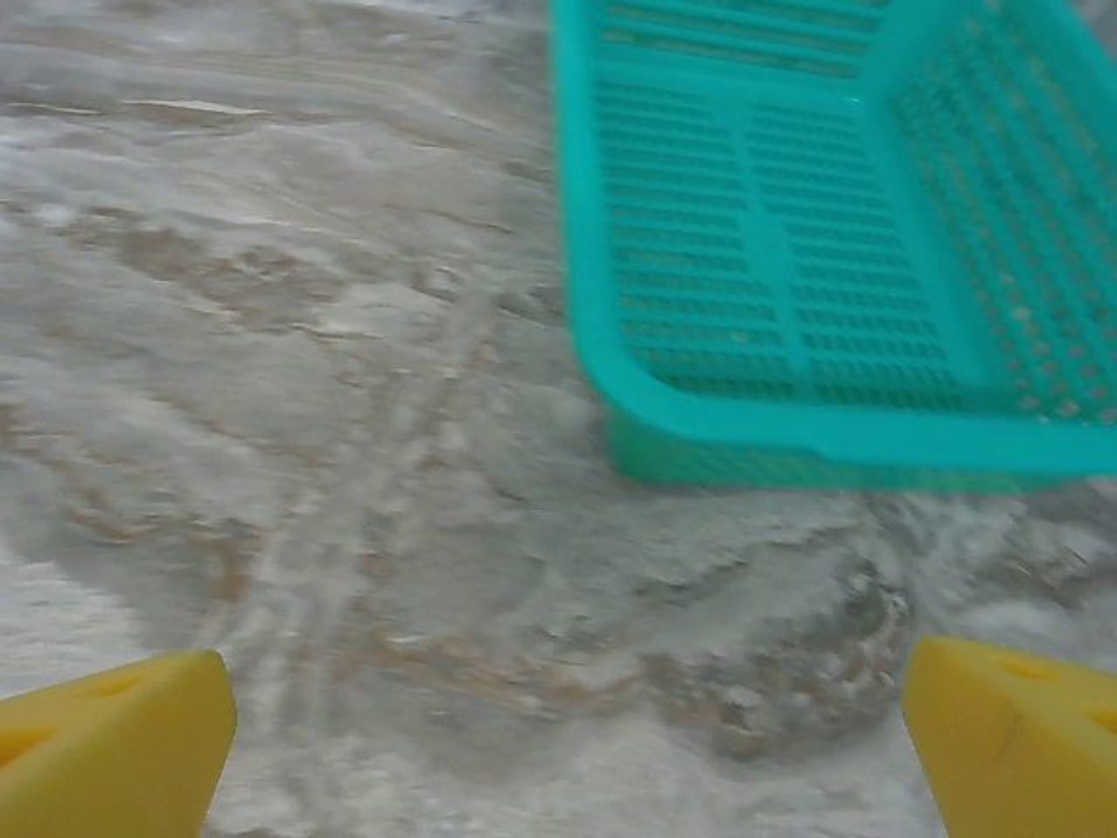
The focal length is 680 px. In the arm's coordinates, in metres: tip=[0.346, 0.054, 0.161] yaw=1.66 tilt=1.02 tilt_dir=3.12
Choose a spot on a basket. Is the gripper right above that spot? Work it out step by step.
Basket: pixel (843, 208)
Going straight down, the gripper lands at: (492, 779)
Gap right in the image ≈ 0.191 m
Gap up in the image ≈ 0.290 m
Image right, in the arm's axes = (cos(yaw), sin(yaw)) = (cos(1.66), sin(1.66)) = (-0.089, 0.996)
Image up, in the arm's axes = (-sin(yaw), cos(yaw)) = (-0.996, -0.089)
Move = gap right × image right + gap up × image up = 0.191 × (-0.089, 0.996) + 0.290 × (-0.996, -0.089) = (-0.306, 0.164) m
New position = tip + move = (0.346, 0.054) + (-0.306, 0.164) = (0.040, 0.218) m
Length of the move = √((-0.306)² + 0.164²) = 0.347 m
Lined up (within 0.02 m)? 0.347 ≥ 0.02, so no
